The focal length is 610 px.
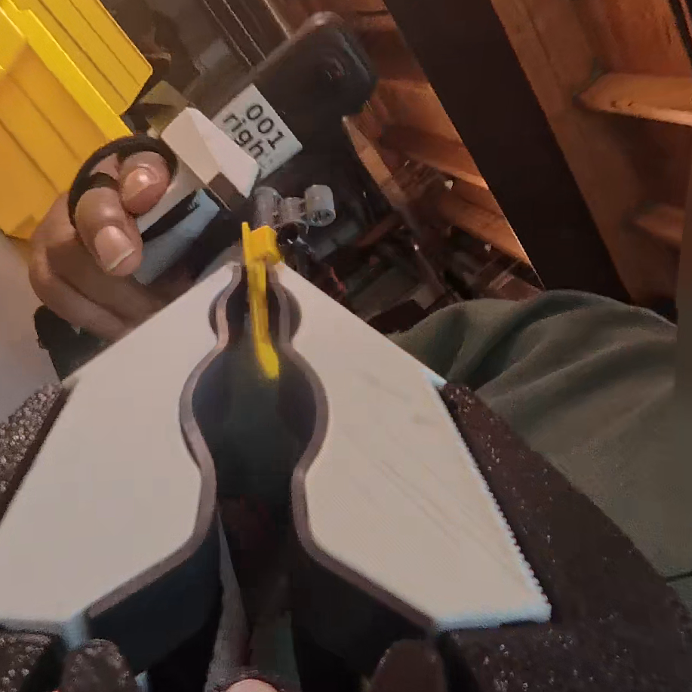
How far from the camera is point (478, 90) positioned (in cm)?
436.7

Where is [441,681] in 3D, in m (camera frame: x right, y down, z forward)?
(0.009, 0.032, 0.061)

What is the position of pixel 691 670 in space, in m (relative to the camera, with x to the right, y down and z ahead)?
(0.033, 0.032, 0.065)

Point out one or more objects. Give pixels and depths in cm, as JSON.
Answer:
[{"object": "small grey building-toy assembly", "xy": [287, 208], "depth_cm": 17.2}]

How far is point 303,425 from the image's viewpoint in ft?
0.33

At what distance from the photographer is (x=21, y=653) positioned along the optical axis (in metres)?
0.06

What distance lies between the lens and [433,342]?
1.417ft

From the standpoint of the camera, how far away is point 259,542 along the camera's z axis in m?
0.40

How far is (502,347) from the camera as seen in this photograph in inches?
16.14

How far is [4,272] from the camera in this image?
35.8 cm

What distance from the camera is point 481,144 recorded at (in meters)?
4.62
